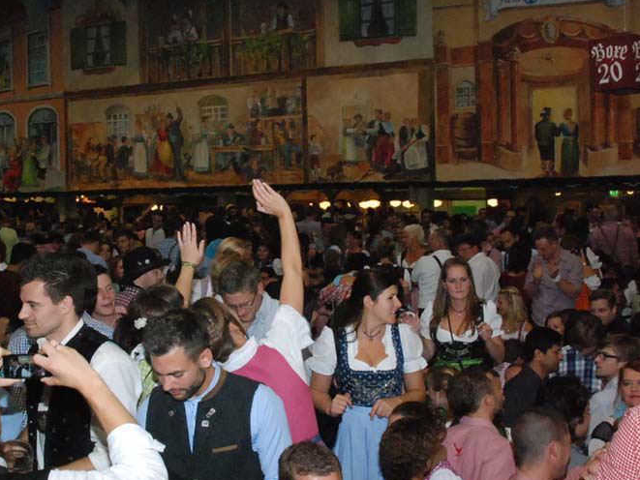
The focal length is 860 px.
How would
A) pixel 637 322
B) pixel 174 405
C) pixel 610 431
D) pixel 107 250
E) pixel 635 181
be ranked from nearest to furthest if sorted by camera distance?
pixel 174 405 → pixel 610 431 → pixel 637 322 → pixel 107 250 → pixel 635 181

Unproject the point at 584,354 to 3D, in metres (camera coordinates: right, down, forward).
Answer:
(1.63, 0.71, 5.47)

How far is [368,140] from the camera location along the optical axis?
62.4ft

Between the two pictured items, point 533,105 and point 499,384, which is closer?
point 499,384

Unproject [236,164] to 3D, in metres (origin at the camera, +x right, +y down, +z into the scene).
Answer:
(-1.99, -1.81, 20.37)

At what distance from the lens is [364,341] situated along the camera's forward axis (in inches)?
176

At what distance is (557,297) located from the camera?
7660 millimetres

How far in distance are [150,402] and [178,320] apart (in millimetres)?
467

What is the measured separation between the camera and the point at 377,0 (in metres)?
18.8

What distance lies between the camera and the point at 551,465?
10.7 ft

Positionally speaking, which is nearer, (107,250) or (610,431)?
(610,431)

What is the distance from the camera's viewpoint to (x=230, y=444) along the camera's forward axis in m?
3.11

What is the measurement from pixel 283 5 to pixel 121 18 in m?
4.48

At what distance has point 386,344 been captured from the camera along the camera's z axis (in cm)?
445

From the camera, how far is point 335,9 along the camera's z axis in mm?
19229

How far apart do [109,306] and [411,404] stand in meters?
2.25

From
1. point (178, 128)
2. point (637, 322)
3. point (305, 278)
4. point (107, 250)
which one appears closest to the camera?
point (637, 322)

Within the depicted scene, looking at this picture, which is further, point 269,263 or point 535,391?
point 269,263

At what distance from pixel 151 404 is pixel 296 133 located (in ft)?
54.9

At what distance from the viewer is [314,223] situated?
13.8 metres

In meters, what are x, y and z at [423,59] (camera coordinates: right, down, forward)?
(2.18, -3.83, 18.41)

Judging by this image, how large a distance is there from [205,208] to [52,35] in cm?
657

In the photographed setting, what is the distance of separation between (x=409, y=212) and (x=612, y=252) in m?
7.49
